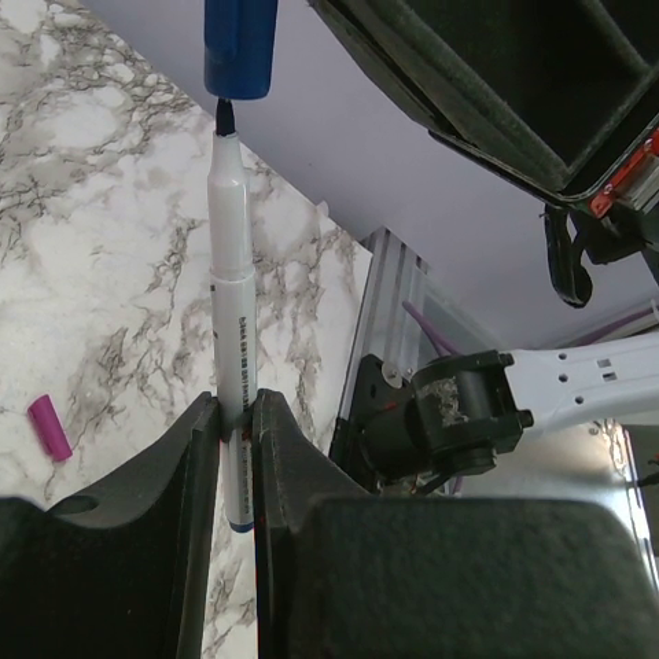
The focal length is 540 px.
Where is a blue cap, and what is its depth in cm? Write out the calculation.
Pixel: (239, 48)
Opposite edges: (205, 50), (272, 50)
Size in the image = 272 − 205 = 67 px
Actual size ≈ 1.0 cm
Distance = focal length × actual size / size in the image = 540 × 1.0 / 67 = 8.1 cm
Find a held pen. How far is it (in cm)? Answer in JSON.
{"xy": [231, 275], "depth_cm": 11.5}
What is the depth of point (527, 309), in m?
0.725
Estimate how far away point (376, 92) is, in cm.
56.3
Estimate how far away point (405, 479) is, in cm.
47.6
